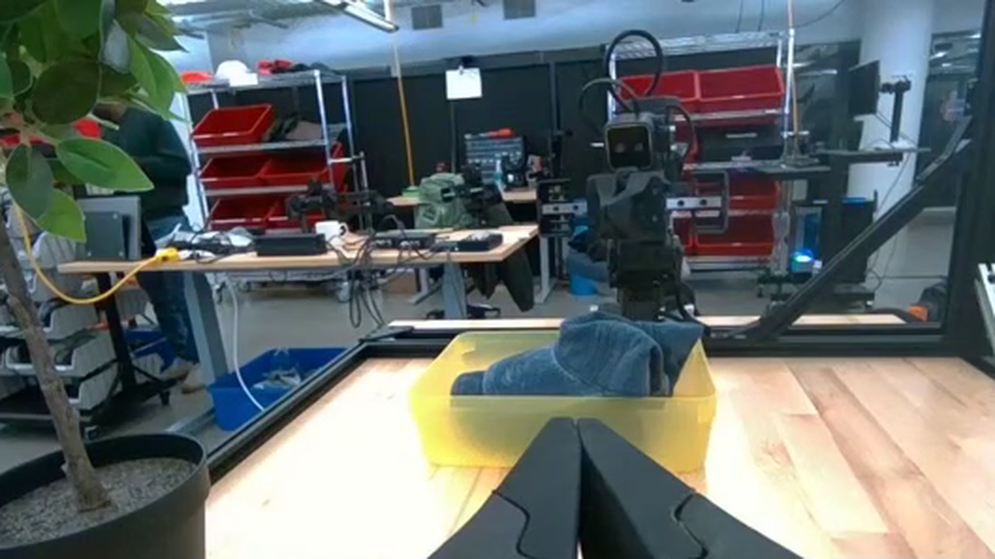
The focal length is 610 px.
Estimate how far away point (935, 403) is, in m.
0.59
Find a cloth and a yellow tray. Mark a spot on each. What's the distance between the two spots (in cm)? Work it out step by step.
Cloth: at (615, 356), depth ≈ 49.7 cm
Yellow tray: at (476, 430), depth ≈ 51.4 cm
Offset across the image ≈ 13.0 cm
Depth offset = 51.4 − 49.7 = 1.7 cm
Straight-line distance = √(offset across the image² + depth offset²) = √(13.0² + 1.7²) = 13.1 cm
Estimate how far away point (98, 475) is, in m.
0.37
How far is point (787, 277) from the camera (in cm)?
443.0
